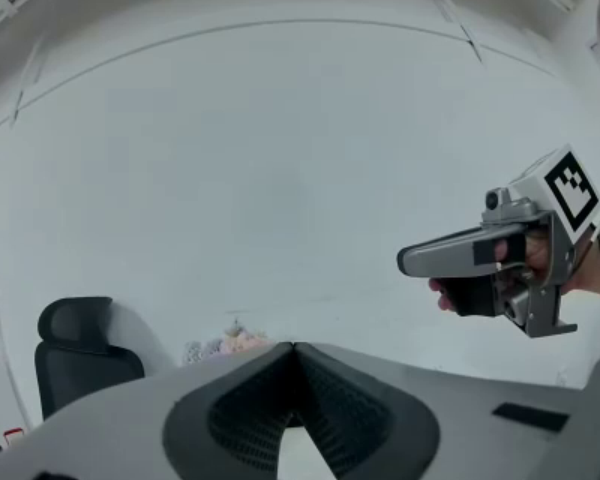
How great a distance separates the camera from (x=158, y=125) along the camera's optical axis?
2.126 feet

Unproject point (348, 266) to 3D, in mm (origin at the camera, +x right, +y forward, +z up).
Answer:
(142, 651, -77)

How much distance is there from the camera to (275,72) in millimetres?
677

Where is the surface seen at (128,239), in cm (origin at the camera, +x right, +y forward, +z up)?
(-55.3, 62.5, -0.2)

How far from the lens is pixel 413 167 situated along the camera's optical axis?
0.681 metres

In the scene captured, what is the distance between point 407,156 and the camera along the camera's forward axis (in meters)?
0.682

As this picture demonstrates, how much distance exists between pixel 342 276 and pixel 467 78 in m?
1.022

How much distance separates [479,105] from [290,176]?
0.875 meters

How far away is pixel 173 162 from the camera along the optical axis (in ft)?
2.115

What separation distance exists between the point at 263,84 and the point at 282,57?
0.147 m

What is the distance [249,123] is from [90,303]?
2.510ft

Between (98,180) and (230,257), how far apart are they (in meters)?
0.575

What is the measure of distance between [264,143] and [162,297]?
573 millimetres

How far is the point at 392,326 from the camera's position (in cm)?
64.6

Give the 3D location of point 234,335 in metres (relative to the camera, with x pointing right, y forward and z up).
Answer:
(-0.129, 0.425, -0.191)

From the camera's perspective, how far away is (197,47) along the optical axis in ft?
2.201

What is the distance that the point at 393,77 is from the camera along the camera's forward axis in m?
0.701

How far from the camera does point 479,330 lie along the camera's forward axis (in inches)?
25.93
